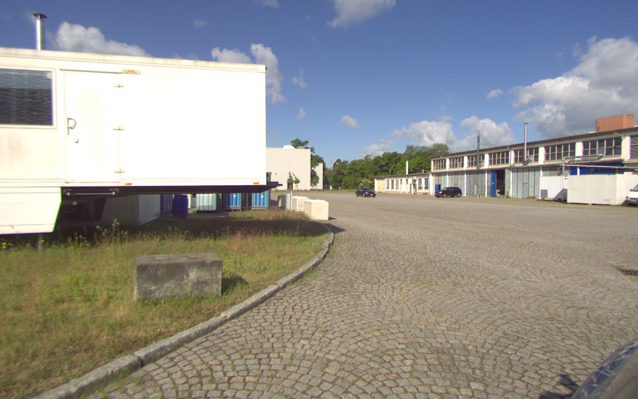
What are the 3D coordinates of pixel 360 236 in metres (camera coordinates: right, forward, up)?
(1.22, 10.65, -1.05)

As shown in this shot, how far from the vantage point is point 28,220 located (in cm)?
700

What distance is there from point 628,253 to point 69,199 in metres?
12.6

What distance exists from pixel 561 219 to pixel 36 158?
61.7ft

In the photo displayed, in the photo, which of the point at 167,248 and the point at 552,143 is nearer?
the point at 167,248

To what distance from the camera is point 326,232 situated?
1052cm

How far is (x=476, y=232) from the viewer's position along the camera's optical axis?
12239 millimetres

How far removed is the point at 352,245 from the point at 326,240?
68cm

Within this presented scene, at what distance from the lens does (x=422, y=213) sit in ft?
70.7

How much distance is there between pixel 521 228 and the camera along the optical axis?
531 inches

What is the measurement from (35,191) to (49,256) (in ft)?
5.37

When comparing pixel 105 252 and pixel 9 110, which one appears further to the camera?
pixel 9 110

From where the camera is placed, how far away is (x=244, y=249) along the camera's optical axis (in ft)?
24.3

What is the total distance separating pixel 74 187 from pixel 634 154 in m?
47.2

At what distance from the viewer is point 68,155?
675 cm

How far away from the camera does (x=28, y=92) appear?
8615mm

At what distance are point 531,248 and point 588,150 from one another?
135 ft

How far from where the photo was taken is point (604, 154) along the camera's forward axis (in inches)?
1545

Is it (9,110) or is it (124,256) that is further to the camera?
(9,110)

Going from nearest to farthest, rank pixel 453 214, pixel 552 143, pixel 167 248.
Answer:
1. pixel 167 248
2. pixel 453 214
3. pixel 552 143

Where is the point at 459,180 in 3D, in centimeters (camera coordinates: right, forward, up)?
(2455, 6312, 324)

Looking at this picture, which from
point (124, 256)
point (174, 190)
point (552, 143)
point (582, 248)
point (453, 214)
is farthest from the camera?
point (552, 143)

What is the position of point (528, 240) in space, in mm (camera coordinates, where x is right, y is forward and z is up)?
(6069, 10524, -1130)
